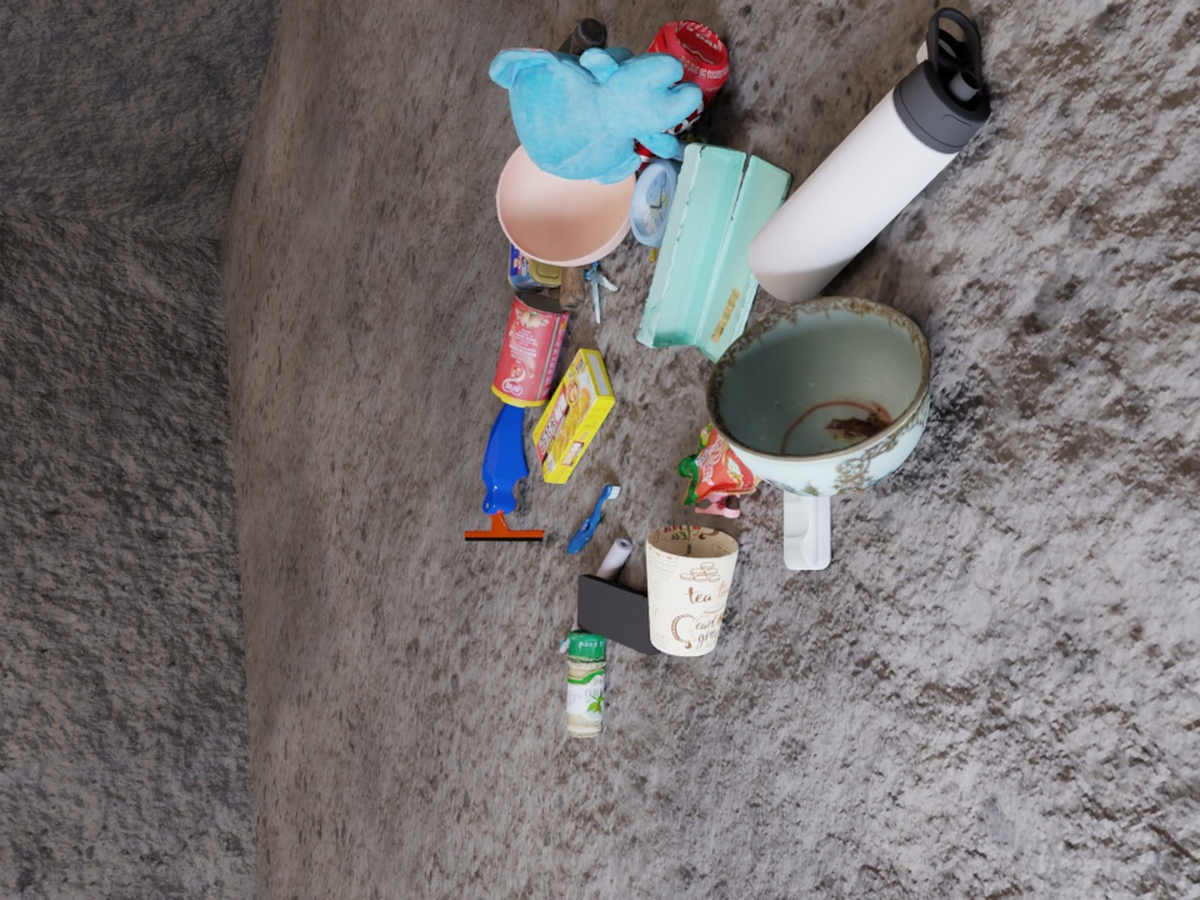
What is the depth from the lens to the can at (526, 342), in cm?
134.9
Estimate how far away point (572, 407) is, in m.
1.28
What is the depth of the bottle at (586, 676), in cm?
121.0
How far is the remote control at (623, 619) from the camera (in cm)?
116.3
